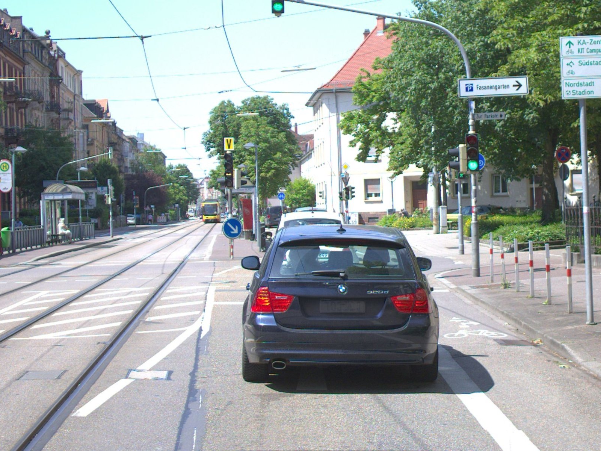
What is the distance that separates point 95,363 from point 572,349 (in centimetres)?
515

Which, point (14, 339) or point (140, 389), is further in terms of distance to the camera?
point (14, 339)

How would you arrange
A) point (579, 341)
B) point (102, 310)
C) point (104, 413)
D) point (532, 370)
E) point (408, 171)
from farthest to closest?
point (408, 171)
point (102, 310)
point (579, 341)
point (532, 370)
point (104, 413)

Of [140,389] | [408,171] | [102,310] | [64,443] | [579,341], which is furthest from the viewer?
[408,171]

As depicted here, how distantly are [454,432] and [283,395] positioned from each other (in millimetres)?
2174

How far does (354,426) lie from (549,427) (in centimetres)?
142

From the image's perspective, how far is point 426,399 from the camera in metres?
10.8

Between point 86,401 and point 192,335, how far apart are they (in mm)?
5543

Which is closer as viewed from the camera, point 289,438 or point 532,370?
point 289,438

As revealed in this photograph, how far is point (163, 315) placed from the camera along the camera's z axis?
18.9m

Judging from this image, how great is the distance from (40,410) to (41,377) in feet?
6.23

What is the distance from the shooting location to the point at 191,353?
14.2 m

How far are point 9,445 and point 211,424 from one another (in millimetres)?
1550

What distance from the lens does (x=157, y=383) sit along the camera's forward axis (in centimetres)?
1166

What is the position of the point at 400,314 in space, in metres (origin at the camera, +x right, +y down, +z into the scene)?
(0.82, 0.73, 10.60)

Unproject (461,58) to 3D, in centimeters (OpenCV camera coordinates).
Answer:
(584, -601, 4654)

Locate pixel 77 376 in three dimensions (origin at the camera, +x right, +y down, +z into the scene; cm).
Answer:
(-208, 140, 1205)

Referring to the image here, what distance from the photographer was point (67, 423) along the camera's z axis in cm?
930

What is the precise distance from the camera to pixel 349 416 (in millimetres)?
9823

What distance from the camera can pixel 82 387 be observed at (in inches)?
445

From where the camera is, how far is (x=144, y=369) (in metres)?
12.6

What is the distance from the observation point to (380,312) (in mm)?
10562

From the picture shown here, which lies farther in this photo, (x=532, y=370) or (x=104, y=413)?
(x=532, y=370)
